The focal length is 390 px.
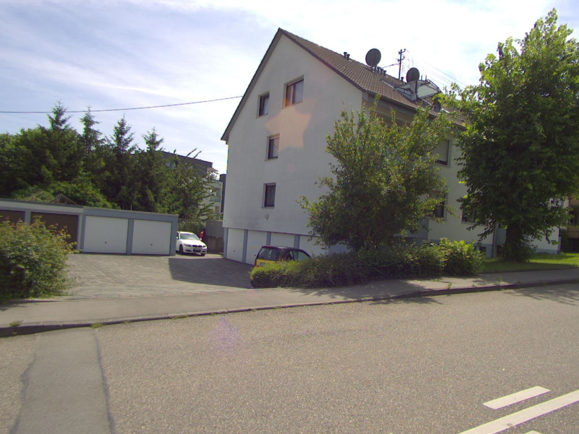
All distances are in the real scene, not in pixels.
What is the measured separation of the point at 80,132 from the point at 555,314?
1179 inches

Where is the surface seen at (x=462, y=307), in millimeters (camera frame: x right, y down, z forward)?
(3142, 1587, 7227)

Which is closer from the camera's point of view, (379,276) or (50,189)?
(379,276)

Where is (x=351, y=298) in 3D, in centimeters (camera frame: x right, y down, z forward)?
(122, 154, 770)

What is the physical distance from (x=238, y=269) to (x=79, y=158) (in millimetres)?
15507

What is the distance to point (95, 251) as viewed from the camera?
20.0 m

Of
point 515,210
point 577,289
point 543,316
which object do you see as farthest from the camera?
point 515,210

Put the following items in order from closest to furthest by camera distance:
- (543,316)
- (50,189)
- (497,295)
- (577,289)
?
(543,316) → (497,295) → (577,289) → (50,189)

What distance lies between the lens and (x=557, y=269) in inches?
525

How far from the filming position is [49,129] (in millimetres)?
25653

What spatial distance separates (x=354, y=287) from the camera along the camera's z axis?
8.73 metres

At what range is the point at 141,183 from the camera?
30498 millimetres

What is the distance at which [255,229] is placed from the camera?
2318 cm

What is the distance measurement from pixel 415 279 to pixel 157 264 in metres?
12.1

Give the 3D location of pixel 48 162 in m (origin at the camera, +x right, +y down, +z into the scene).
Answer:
(-16.08, -3.47, 25.27)

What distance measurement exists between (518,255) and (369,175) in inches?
408

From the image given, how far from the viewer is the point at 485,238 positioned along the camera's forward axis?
23.3 metres

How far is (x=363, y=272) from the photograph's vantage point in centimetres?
1001

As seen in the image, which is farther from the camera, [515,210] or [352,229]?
[515,210]

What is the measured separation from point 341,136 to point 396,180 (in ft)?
6.14

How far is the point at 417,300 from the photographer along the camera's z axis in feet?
25.6

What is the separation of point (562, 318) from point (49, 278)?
29.3 feet

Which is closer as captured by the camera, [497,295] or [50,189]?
[497,295]
